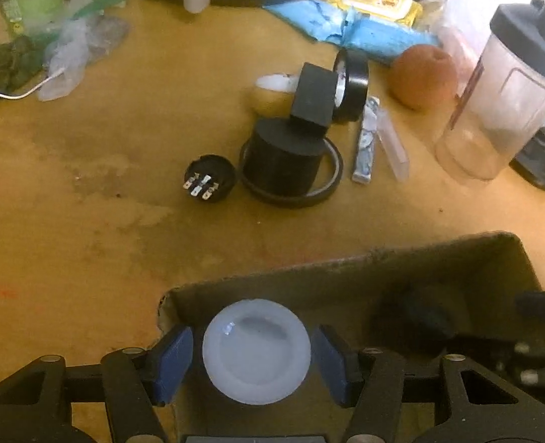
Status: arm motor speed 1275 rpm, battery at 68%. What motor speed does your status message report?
1275 rpm
Along the viewing direction, how far away is the spot at x=244, y=361? Tell me briefly.
Around 172 mm.
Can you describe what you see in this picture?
A gripper reaches around a round white object in an open box, on a wooden table with black parts, a round reddish-orange fruit, a clear container and some plastic packets.
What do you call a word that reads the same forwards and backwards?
A palindrome
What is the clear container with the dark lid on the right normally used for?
Holding drinks or other contents
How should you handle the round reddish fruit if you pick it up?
Grip it gently so that you don't bruise it.
